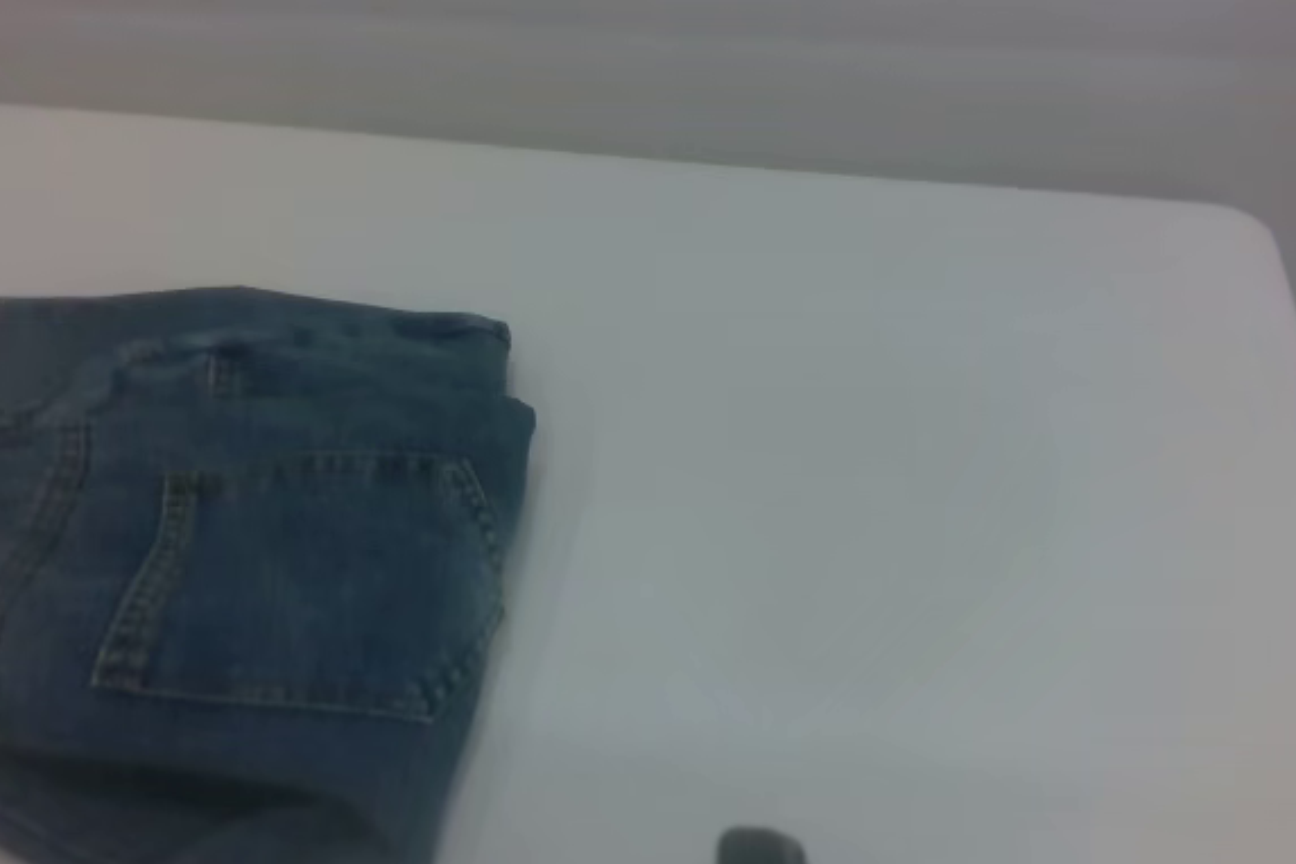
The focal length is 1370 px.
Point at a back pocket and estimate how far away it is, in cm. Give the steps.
Location: (322, 582)
Edges: (144, 563), (497, 594)
Span in pixels = √((497 - 144)² + (594 - 563)²) = 354 px
True span ≈ 12.7 cm
Depth = focal length × true span / span in pixels = 1370 × 12.7 / 354 = 49.1 cm
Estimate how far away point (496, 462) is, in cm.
56.6
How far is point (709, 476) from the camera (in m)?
0.601
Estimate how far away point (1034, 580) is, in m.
0.564
